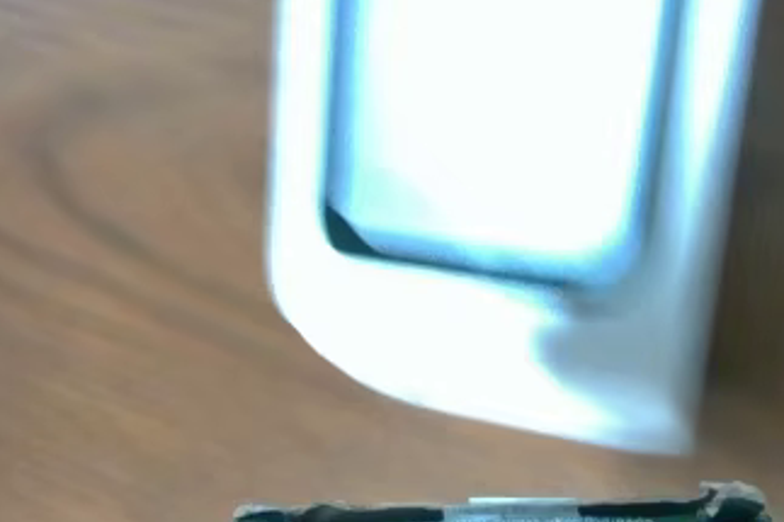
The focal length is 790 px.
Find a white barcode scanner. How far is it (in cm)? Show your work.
Position in the image: (515, 30)
Edges: (273, 153), (731, 175)
Size in the image = √((731 − 273)² + (175 − 153)²) = 459 px
Real size ≈ 8.9 cm
Distance from the camera = focal length × real size / size in the image = 790 × 8.9 / 459 = 15.3 cm
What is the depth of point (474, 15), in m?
0.143
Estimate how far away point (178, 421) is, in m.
0.245
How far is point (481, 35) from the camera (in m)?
0.143
